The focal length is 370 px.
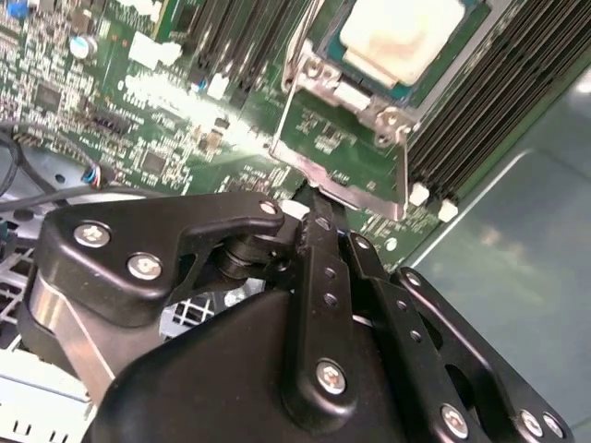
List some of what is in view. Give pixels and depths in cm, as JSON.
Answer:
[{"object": "cover", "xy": [355, 92], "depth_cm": 17.5}, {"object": "cpu", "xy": [402, 38], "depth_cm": 15.9}]

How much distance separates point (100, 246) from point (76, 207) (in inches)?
0.48

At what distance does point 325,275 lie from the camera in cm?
9.0

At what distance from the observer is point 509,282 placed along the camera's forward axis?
16.3 cm

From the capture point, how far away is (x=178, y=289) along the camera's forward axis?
0.09 meters

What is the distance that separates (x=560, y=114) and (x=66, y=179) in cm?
27.3

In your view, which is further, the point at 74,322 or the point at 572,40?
the point at 572,40

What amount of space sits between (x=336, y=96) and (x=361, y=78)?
0.01 metres

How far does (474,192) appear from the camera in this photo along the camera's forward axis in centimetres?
20.6

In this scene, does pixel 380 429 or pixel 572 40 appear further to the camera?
pixel 572 40

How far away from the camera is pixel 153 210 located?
0.09m

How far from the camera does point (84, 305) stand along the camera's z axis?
66 millimetres

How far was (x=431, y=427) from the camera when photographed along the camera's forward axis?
0.203 ft

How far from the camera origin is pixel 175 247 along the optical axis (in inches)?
3.08

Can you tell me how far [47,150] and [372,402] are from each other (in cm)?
20.9

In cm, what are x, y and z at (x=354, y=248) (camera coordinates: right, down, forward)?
(2.0, 1.0, 12.2)

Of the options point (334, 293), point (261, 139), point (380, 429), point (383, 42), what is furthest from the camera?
point (261, 139)

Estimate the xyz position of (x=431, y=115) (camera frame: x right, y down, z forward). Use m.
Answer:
(0.070, -0.053, 0.185)
